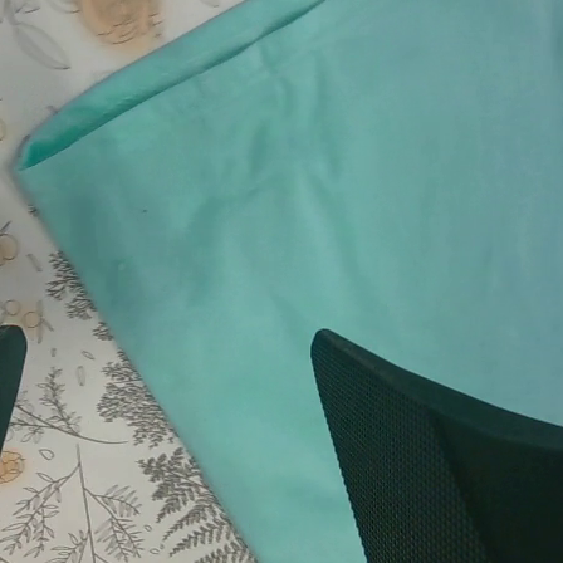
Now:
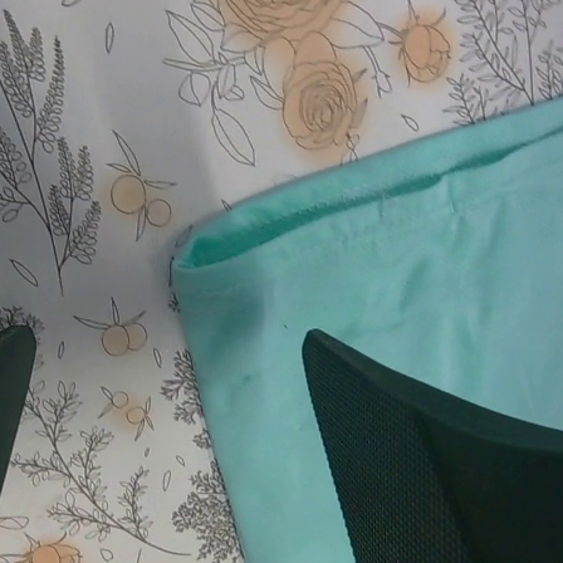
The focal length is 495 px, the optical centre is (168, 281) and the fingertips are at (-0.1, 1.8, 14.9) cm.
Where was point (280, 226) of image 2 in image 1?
[106, 117]
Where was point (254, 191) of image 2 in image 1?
[77, 92]
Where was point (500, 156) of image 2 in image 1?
[302, 14]
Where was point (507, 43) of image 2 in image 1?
out of view
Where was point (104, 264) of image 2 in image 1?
out of view
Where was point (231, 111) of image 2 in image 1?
[32, 22]
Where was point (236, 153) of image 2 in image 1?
[49, 60]
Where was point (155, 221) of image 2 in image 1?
out of view
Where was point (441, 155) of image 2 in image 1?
[247, 24]
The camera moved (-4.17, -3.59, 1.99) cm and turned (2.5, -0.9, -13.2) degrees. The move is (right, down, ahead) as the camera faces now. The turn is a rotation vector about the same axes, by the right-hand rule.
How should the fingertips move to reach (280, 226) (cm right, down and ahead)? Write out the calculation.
Same point in image 1: (106, 117)
Lens distortion: small
Without the rotation = (106, 117) rotated by (-2.5, 0.9, 13.2) degrees = (151, 132)
Disparity in x = 151 - 280 = -129 px
Pixels from centre = 151 - 168 = -17 px
Depth = (focal length * move right - pixels from centre * move ahead) / disparity = (495 * (-4.17) - (-17) * 1.99) / (-129) = (-2064.15 - (-33.83)) / (-129) = -2030.32 / (-129) = 15.7 cm
Right of the camera = (x - centre x) * depth / focal length = (280 - 168) * 15.7 / 495 = 3.6 cm
Down from the camera = (y - centre y) * depth / focal length = (226 - 281) * 15.7 / 495 = -1.7 cm
Offset = (right, down, depth) - fingertips = (3.6, -1.7, 15.7) - (-0.1, 1.8, 14.9) = (3.7, -3.5, 0.8) cm
If I closed now, would that point be between the fingertips? no
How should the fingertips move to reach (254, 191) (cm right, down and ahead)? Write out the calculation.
Same point in image 1: (77, 92)
Lens distortion: small
Without the rotation = (77, 92) rotated by (-2.5, 0.9, 13.2) degrees = (129, 102)
Disparity in x = 129 - 254 = -125 px
Pixels from centre = 129 - 168 = -39 px
Depth = (focal length * move right - pixels from centre * move ahead) / disparity = (495 * (-4.17) - (-39) * 1.99) / (-125) = (-2064.15 - (-77.61)) / (-125) = -1986.54 / (-125) = 15.9 cm
Right of the camera = (x - centre x) * depth / focal length = (254 - 168) * 15.9 / 495 = 2.8 cm
Down from the camera = (y - centre y) * depth / focal length = (191 - 281) * 15.9 / 495 = -2.9 cm
Offset = (right, down, depth) - fingertips = (2.8, -2.9, 15.9) - (-0.1, 1.8, 14.9) = (2.9, -4.7, 1.0) cm
If I closed now, would that point be between the fingertips? no
